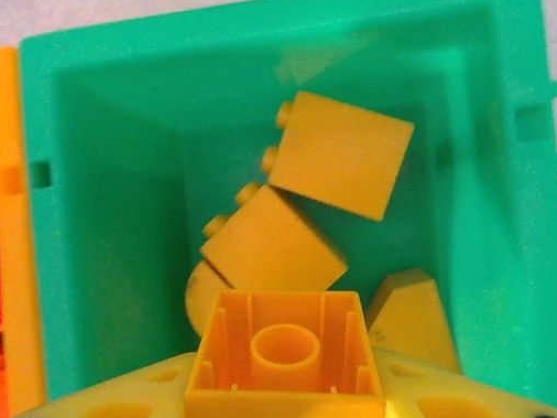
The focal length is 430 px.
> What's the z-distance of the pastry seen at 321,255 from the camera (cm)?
I don't see a pastry.
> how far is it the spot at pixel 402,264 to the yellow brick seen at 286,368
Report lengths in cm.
Somewhere around 9.8 centimetres.
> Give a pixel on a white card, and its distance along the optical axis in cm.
There isn't a white card in this view.
